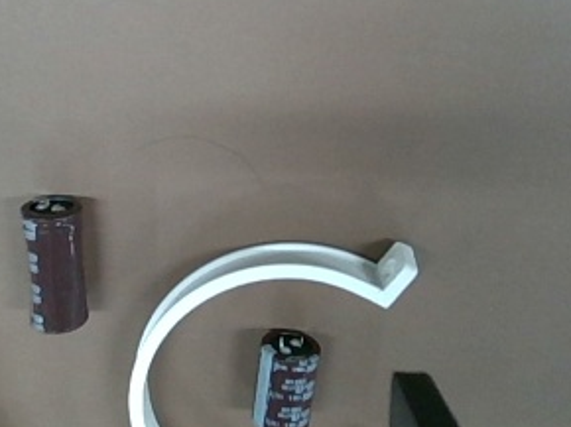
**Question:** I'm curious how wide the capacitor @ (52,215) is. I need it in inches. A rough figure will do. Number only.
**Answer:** 1

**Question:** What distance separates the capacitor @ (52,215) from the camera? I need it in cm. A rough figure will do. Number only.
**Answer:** 36

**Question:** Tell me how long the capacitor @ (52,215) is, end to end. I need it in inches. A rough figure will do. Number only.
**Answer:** 3

